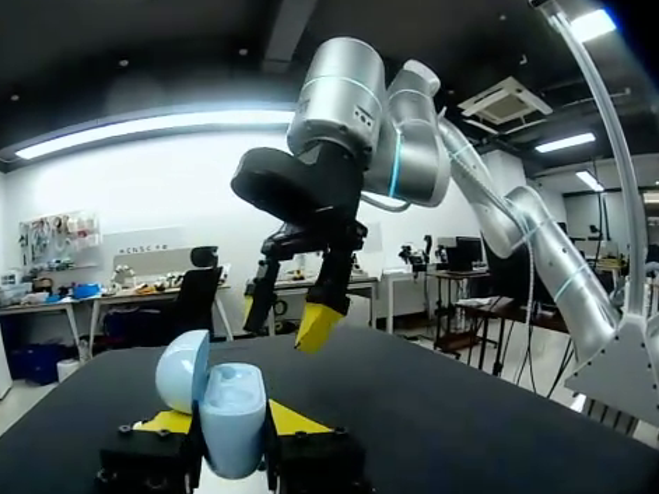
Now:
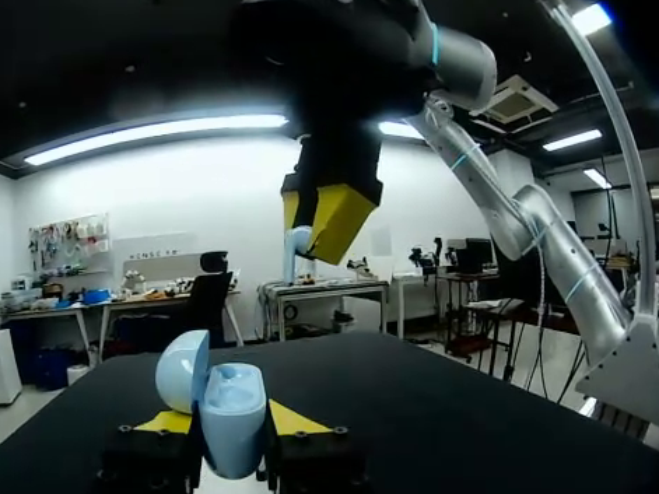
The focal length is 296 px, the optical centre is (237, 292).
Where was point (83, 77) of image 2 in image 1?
[76, 70]
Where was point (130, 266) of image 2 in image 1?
[120, 261]
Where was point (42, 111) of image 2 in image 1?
[34, 104]
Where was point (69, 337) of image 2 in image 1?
[59, 332]
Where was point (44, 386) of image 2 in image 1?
[34, 382]
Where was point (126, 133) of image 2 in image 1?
[118, 127]
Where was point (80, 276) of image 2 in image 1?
[70, 270]
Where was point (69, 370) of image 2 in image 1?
[59, 364]
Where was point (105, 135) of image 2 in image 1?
[97, 128]
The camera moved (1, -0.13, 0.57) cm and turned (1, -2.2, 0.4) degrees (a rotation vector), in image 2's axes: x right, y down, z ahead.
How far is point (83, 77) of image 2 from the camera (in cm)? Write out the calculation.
Match in image 1: (76, 70)
Lens distortion: too large to triangulate
Depth by eye ≈ 222.6 cm
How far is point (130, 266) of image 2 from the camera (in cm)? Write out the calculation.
Match in image 1: (120, 261)
Lens distortion: too large to triangulate
Depth by eye ≈ 304.5 cm
